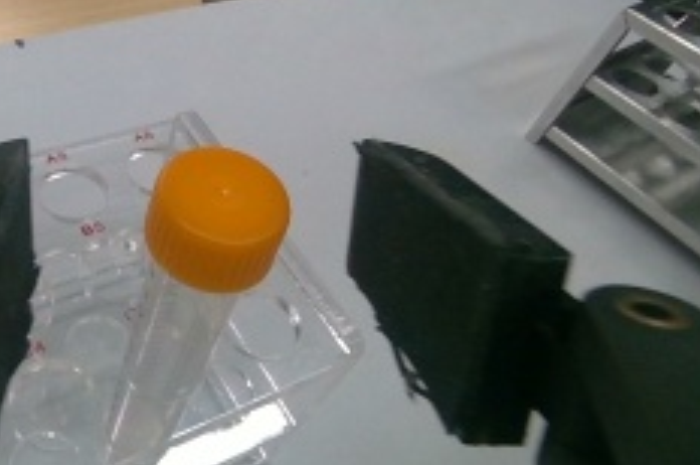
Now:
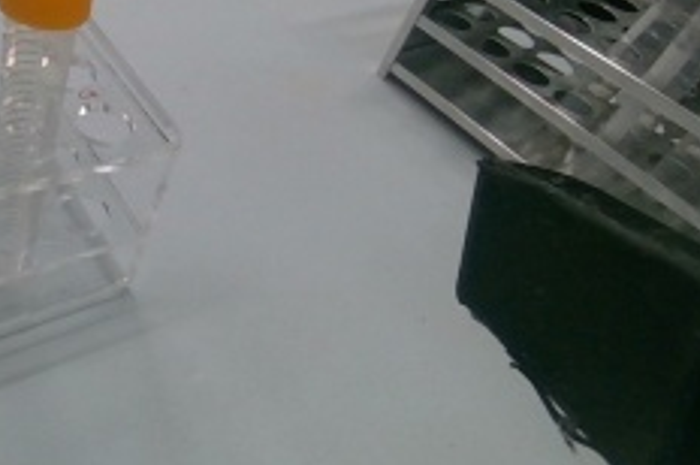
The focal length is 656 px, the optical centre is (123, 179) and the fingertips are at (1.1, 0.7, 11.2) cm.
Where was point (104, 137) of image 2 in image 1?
[261, 348]
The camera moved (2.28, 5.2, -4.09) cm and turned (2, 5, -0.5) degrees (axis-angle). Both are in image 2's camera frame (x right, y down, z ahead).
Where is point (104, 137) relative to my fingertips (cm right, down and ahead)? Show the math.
Same point in image 1: (261, 348)
Lens distortion: small
Corrected for the turn = (261, 348) rotated by (-2, -5, 0.5) degrees = (202, 371)
Shift in y = 371 - 137 = 234 px
Pixels from centre = 371 - 179 = 192 px
Depth = (focal length * move down - pixels from centre * move ahead) / shift = (656 * 5.2 - 192 * (-4.09)) / 234 = (3411.2 - (-785.28)) / 234 = 4196.48 / 234 = 17.9 cm
Right of the camera = (x - centre x) * depth / focal length = (104 - 123) * 17.9 / 656 = -0.5 cm
Down from the camera = (y - centre y) * depth / focal length = (137 - 179) * 17.9 / 656 = -1.1 cm
Offset = (right, down, depth) - fingertips = (-0.5, -1.1, 17.9) - (1.1, 0.7, 11.2) = (-1.6, -1.8, 6.7) cm
Between the fingers? no
